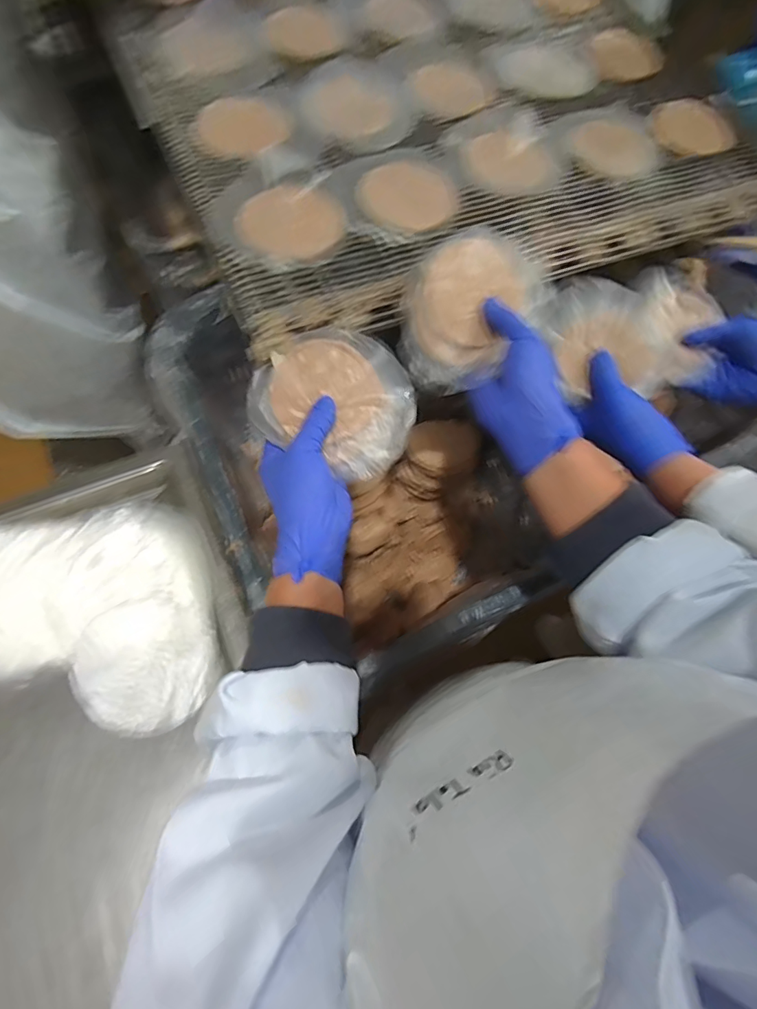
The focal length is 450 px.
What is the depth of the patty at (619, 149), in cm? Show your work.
Edges: (568, 149), (657, 149)
Physical size ≈ 9.2 cm
Apparent size = 657 - 568 = 89 px
Depth = focal length * physical size / apparent size = 450 * 9.2 / 89 = 46.5 cm
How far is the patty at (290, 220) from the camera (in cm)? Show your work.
Edges: (233, 224), (347, 224)
Physical size ≈ 9.8 cm
Apparent size = 347 - 233 = 114 px
Depth = focal length * physical size / apparent size = 450 * 9.8 / 114 = 38.7 cm
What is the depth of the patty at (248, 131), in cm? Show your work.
Edges: (192, 127), (293, 127)
Physical size ≈ 9.8 cm
Apparent size = 293 - 192 = 101 px
Depth = focal length * physical size / apparent size = 450 * 9.8 / 101 = 43.7 cm
